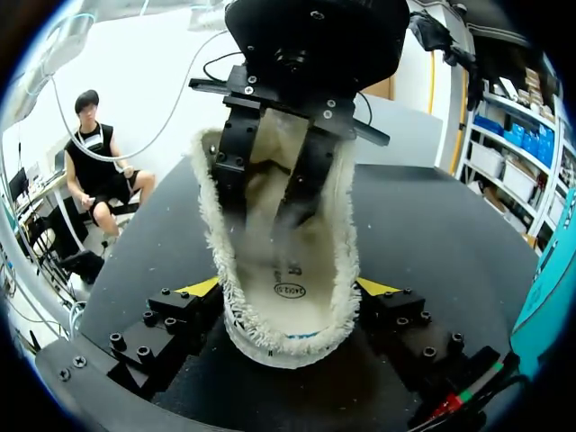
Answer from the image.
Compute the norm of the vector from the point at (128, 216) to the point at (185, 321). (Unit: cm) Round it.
They're about 208cm apart.
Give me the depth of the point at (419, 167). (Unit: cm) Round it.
The depth is 38cm.
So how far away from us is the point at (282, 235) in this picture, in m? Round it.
Depth: 0.13m.
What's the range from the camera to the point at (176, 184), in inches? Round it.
11in, roughly.
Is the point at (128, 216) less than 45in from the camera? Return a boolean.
False
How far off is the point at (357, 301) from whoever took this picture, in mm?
74mm.
